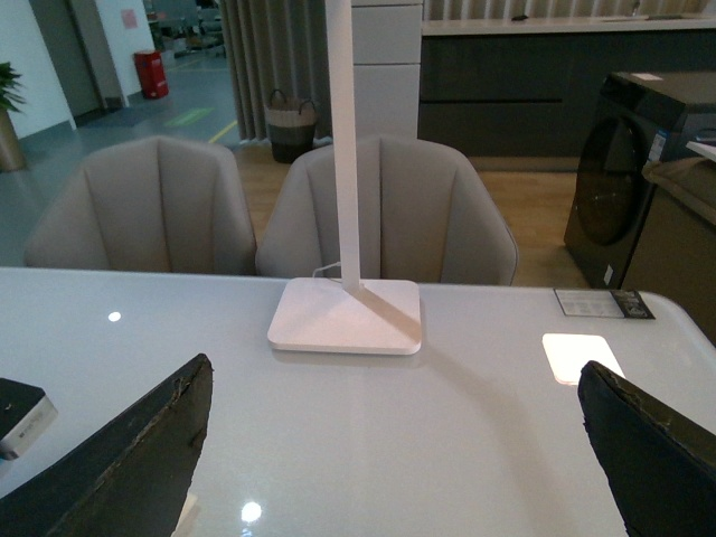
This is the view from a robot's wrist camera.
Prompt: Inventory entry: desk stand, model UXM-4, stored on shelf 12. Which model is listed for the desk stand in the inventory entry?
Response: UXM-4

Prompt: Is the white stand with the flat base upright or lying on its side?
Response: Upright

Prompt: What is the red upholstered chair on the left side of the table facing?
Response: The chair on the left is grey-beige, not red, and it faces the table.

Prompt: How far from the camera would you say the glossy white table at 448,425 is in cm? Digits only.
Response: 54.7

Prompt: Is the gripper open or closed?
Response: The gripper is open, with its two dark fingers wide apart.

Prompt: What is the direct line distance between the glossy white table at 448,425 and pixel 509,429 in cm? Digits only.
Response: 7.4

